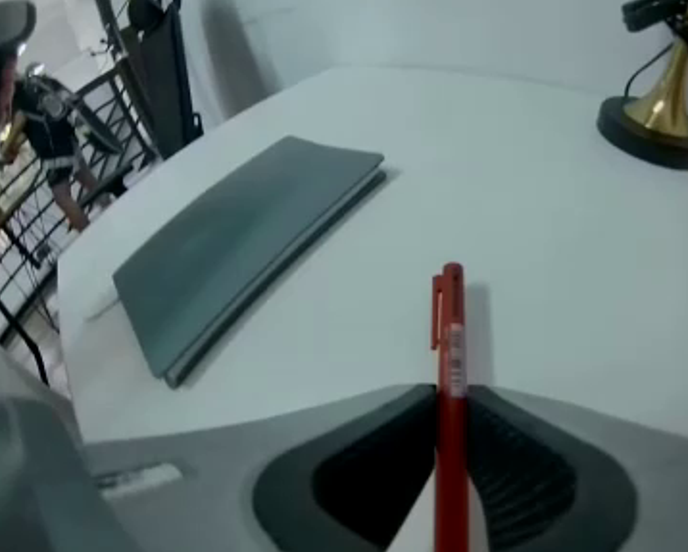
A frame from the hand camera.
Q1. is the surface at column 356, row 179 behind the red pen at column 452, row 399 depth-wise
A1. Yes.

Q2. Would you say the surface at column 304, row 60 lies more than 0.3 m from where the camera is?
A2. Yes.

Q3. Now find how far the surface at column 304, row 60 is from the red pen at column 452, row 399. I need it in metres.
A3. 0.790 m.

